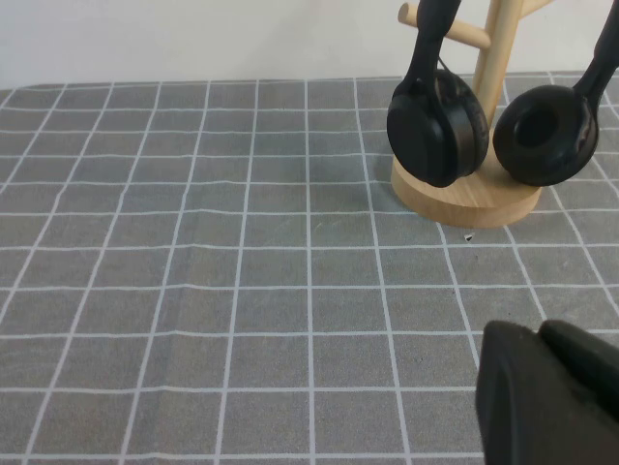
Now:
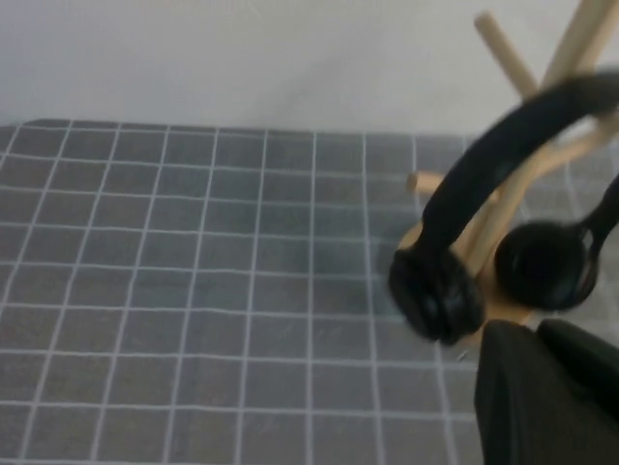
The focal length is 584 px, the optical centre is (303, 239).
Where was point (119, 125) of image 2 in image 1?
[112, 83]
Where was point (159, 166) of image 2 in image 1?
[152, 110]
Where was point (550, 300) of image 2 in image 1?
[551, 162]
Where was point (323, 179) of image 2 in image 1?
[316, 113]
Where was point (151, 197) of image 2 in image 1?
[144, 132]
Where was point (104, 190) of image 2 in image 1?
[97, 129]
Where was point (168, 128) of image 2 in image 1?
[161, 83]
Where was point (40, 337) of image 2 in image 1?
[24, 237]
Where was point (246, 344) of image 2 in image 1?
[241, 237]
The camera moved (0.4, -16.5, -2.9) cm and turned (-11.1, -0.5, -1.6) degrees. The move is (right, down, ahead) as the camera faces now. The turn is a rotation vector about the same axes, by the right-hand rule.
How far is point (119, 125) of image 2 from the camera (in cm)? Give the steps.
In image 1: (112, 83)
Lens distortion: small
Without the rotation = (112, 83) rotated by (11.1, 0.5, 1.6) degrees = (110, -52)
Parallax in y = -52 - 125 = -177 px
Pixels from centre = -52 - 239 = -291 px
Depth = (focal length * move down - pixels from centre * move ahead) / parallax = (584 * (-16.5) - (-291) * (-2.9)) / (-177) = (-9636 - 843.9) / (-177) = -10479.9 / (-177) = 59.2 cm
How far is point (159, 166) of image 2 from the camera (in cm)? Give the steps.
In image 1: (152, 110)
Lens distortion: small
Without the rotation = (152, 110) rotated by (11.1, 0.5, 1.6) degrees = (153, -20)
Parallax in y = -20 - 166 = -186 px
Pixels from centre = -20 - 239 = -259 px
Depth = (focal length * move down - pixels from centre * move ahead) / parallax = (584 * (-16.5) - (-259) * (-2.9)) / (-186) = (-9636 - 751.1) / (-186) = -10387.1 / (-186) = 55.8 cm
